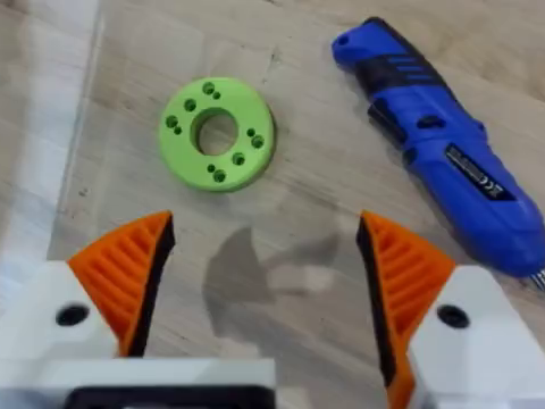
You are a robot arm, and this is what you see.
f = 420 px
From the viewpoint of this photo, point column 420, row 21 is 32.3 cm away.
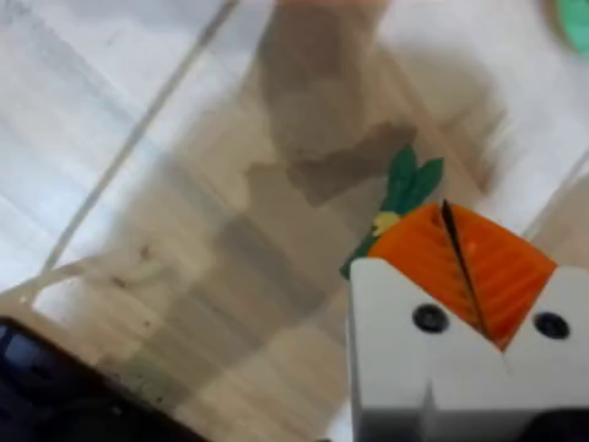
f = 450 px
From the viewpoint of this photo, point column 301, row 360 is 35.1 cm away.
